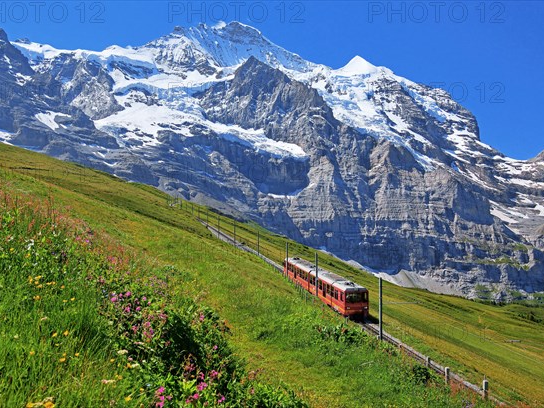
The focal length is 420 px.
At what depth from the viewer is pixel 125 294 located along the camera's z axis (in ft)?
34.1

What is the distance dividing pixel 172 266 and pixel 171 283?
182 inches

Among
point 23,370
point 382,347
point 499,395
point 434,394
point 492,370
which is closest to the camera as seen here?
point 23,370

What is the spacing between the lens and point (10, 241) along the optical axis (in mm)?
10291

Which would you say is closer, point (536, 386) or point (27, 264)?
point (27, 264)

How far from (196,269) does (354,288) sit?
24583mm

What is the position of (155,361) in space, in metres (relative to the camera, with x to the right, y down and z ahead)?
(-2.24, 3.03, 8.12)

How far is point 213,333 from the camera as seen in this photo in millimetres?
13793

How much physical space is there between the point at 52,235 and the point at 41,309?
6.75 metres

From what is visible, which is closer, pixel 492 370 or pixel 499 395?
pixel 499 395

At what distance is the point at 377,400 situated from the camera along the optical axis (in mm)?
16558

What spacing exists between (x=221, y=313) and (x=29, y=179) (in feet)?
120

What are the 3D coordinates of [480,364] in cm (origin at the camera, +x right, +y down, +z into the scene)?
(2378, 1833, 4875)

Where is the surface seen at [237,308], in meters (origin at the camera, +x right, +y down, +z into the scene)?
(-2.00, 6.04, 24.47)

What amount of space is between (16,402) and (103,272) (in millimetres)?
8345

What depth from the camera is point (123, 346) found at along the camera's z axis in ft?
26.4

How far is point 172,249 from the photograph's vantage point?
36.0m

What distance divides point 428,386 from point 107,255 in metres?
14.9

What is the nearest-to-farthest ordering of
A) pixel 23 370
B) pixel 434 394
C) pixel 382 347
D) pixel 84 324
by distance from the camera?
pixel 23 370, pixel 84 324, pixel 434 394, pixel 382 347

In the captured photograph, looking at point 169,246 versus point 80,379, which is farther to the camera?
point 169,246

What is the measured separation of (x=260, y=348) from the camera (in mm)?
20257

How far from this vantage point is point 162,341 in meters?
9.50

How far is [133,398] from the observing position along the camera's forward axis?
5761 mm
